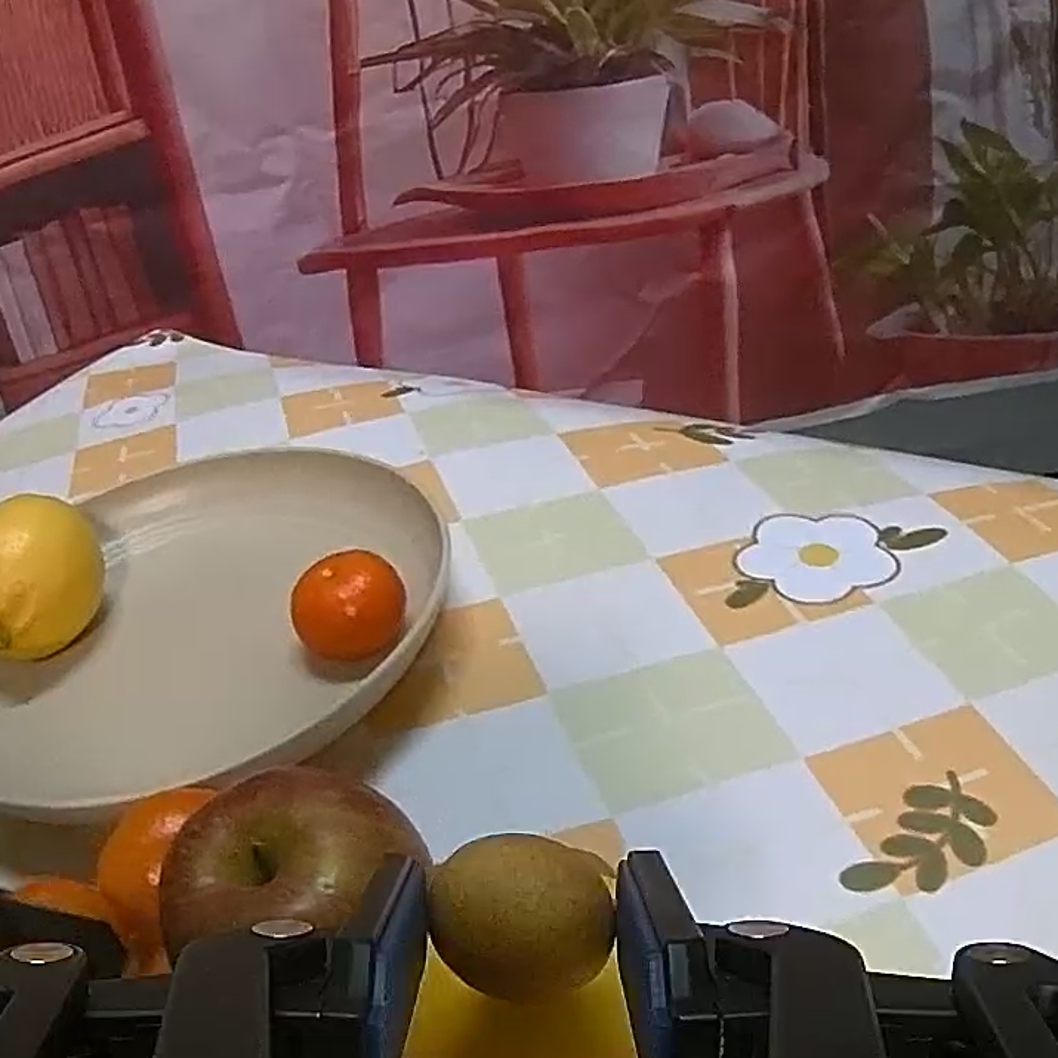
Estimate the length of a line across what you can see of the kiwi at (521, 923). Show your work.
Physical size ≈ 2.2 cm
Edges: (521, 835), (521, 1003)
Apparent size = 1003 - 835 = 168 px
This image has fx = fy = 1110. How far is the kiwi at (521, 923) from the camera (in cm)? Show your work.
Distance from the camera = focal length · physical size / apparent size = 1110 · 2.2 / 168 = 14.5 cm
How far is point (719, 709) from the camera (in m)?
0.32
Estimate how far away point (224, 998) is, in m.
0.09
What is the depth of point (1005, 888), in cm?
25.0
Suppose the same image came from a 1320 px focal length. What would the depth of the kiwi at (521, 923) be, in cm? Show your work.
Distance from the camera = focal length · physical size / apparent size = 1320 · 2.2 / 168 = 17.3 cm
